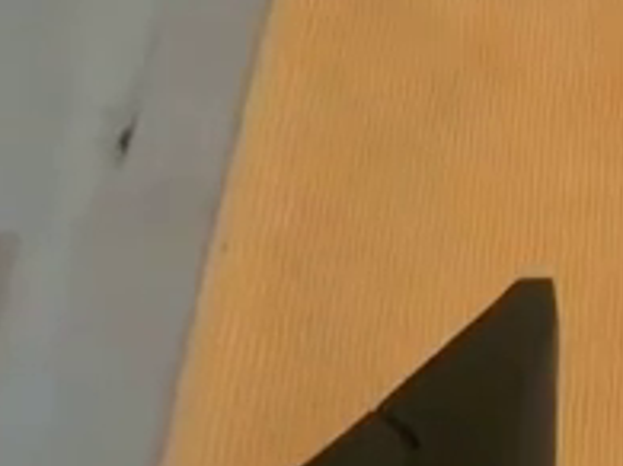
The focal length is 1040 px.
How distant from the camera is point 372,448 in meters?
0.070

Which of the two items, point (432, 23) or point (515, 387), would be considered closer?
point (515, 387)

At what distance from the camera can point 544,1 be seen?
26.7 centimetres

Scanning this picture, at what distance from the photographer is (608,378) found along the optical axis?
0.232 m

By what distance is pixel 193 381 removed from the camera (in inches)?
9.34

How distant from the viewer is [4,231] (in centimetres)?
25.2

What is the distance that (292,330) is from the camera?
0.240 meters

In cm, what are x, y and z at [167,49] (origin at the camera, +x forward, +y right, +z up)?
(26.7, -3.4, 4.6)

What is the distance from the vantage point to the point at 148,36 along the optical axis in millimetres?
268

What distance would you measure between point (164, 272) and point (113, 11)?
70 mm

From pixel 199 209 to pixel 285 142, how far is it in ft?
0.083

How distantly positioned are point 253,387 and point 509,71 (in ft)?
0.326

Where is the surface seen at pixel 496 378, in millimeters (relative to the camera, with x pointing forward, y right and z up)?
(79, 14, -11)

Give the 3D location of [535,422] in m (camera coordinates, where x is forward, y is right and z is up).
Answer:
(0.078, 0.017, -0.014)

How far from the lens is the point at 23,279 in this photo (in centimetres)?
24.8

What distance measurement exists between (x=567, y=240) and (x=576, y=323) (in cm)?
2.1

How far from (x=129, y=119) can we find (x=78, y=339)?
0.053 m

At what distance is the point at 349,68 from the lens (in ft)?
0.861
